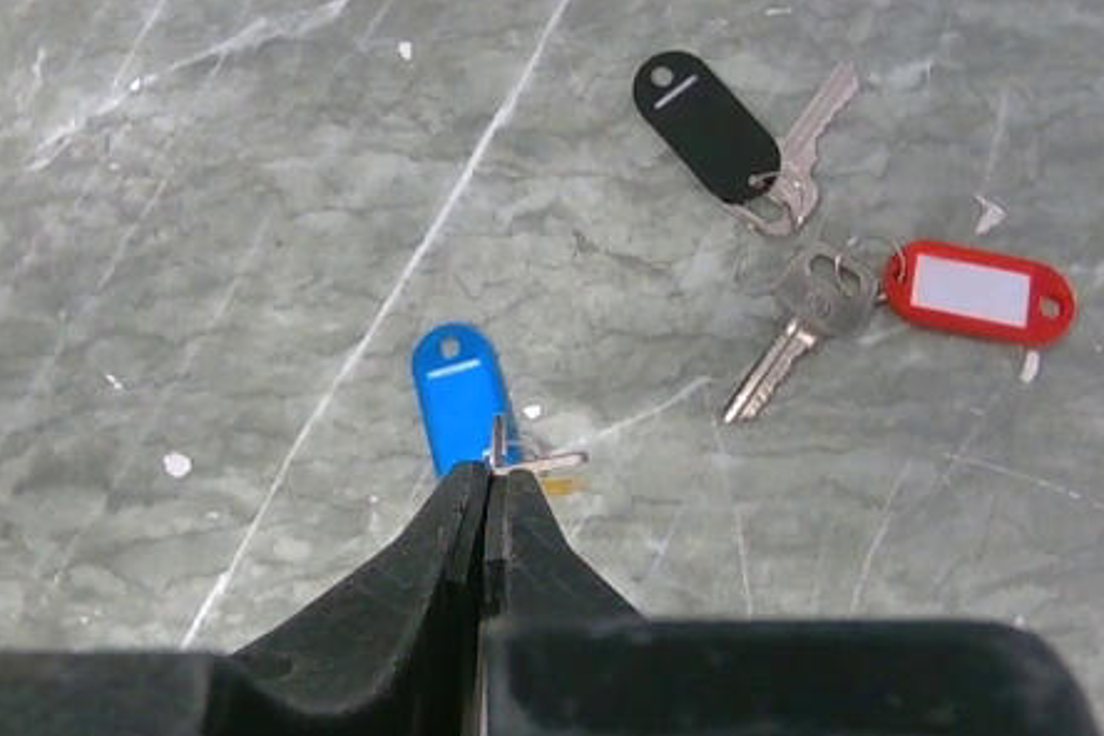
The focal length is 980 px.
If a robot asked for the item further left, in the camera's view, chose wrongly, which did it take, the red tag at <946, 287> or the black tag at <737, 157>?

the red tag

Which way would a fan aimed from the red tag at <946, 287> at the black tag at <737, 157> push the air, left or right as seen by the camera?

left

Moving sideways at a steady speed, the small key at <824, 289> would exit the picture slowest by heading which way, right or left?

left

